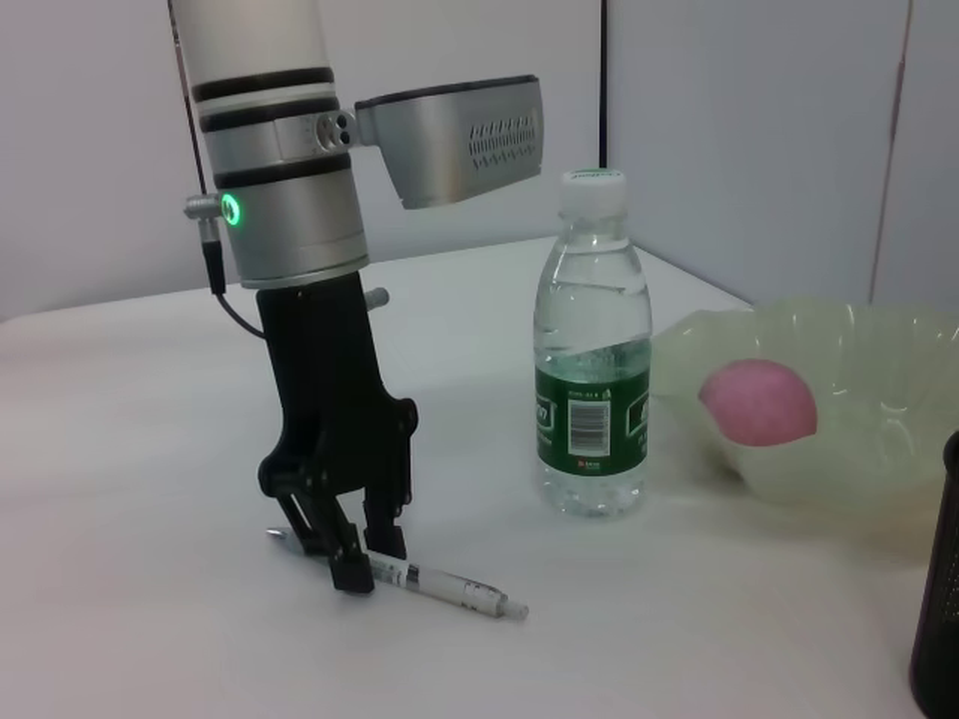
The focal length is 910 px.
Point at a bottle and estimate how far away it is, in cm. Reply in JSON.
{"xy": [591, 360], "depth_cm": 44.6}
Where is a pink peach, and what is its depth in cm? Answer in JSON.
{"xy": [760, 400], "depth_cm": 49.4}
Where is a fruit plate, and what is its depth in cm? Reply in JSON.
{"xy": [884, 375], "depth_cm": 57.9}
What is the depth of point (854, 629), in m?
0.405
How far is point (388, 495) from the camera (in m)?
0.426
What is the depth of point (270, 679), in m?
0.390
